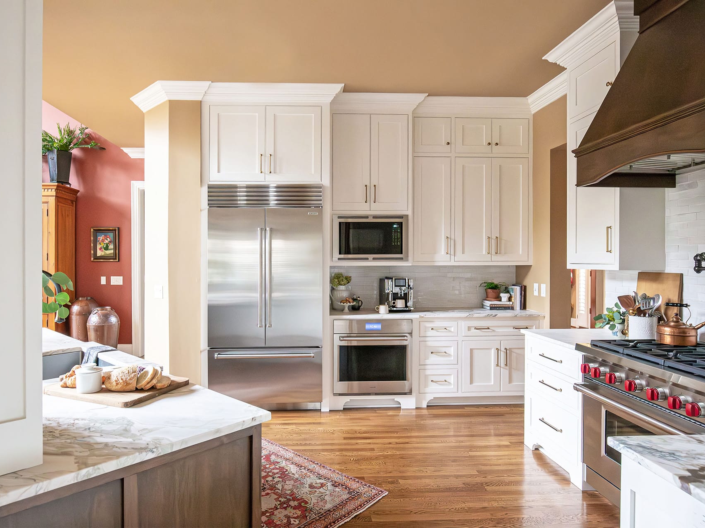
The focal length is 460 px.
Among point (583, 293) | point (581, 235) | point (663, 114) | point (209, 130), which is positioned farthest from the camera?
point (583, 293)

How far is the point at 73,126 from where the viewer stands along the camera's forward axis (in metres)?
5.80

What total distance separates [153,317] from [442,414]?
2590mm

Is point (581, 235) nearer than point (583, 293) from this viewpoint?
Yes

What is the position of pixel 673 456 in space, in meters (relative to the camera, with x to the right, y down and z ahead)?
(0.73, 0.44, 1.08)

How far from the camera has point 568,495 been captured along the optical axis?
2.56 m

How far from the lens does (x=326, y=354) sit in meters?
3.97

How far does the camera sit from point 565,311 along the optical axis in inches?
160

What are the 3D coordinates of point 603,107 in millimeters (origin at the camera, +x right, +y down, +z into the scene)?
(1348, -842, 2546)

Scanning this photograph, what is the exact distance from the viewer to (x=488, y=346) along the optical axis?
413 cm

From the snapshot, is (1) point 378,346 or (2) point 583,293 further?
(2) point 583,293

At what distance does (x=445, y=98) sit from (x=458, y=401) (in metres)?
2.73

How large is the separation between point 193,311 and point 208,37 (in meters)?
2.08

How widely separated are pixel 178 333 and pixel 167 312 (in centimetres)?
20

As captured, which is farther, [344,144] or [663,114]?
[344,144]

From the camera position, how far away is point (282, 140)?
3897 mm

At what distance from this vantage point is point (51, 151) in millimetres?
5385

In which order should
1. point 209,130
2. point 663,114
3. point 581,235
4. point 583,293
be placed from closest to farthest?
point 663,114
point 581,235
point 209,130
point 583,293

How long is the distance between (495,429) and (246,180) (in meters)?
2.81

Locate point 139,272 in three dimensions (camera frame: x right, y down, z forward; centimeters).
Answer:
(-270, 11, 580)

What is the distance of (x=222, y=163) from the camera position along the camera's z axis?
3.86 metres

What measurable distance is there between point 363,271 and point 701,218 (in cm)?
268

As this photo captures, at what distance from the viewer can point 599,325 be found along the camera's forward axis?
2937 mm
